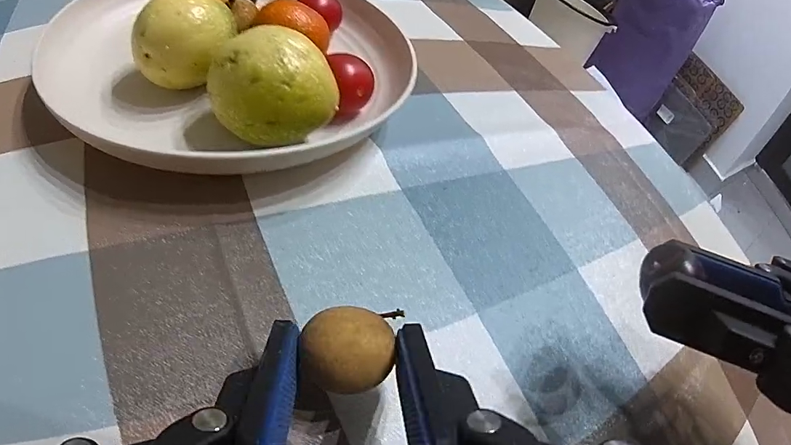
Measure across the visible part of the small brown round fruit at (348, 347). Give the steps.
Real size ≈ 2.7 cm
Edge pixels: (348, 305), (348, 394)
Size in the image = 394 − 305 = 89 px
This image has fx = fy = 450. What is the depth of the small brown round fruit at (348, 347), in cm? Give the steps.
Distance = focal length × real size / size in the image = 450 × 2.7 / 89 = 13.7 cm
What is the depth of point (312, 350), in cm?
12.7
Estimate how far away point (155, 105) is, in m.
0.238
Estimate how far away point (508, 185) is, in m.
0.269
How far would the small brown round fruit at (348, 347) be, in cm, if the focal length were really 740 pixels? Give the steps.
Distance = focal length × real size / size in the image = 740 × 2.7 / 89 = 22.4 cm
